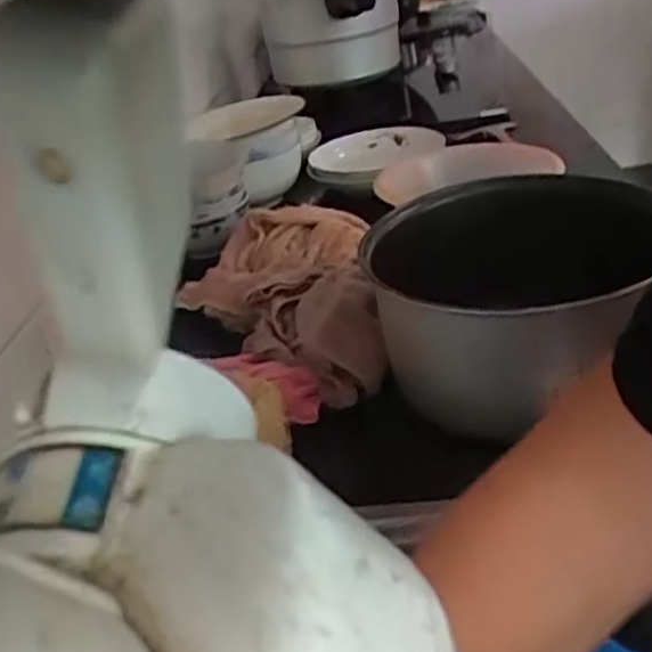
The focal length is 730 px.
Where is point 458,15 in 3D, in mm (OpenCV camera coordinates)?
(387, -905, 2111)

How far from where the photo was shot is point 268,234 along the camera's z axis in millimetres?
702

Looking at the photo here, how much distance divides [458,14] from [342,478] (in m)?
1.863

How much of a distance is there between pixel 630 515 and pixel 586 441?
29 mm

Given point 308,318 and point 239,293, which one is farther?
point 239,293

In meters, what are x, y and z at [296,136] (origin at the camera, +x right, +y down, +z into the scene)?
(-0.035, -0.225, 0.866)

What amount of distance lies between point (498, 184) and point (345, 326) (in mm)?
159

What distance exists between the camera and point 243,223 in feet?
2.335

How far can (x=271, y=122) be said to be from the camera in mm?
825

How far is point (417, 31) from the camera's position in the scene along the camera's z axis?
183.4 cm

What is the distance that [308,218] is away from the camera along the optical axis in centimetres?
71.2

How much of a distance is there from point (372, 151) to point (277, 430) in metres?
0.603

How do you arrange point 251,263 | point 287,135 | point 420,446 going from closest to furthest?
point 420,446 → point 251,263 → point 287,135

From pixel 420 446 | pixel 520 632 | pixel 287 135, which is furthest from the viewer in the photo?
pixel 287 135

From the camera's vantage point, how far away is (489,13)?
2.215 m

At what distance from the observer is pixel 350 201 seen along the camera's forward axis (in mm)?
958

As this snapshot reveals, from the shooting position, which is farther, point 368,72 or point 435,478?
point 368,72

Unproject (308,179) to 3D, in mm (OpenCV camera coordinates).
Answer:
(-22, -184, 920)

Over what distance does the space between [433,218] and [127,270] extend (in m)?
0.519

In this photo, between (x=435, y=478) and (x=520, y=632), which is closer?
(x=520, y=632)

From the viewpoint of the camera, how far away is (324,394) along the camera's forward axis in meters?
0.523

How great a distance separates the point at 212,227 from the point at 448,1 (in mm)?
1554

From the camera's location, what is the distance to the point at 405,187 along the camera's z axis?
0.745m
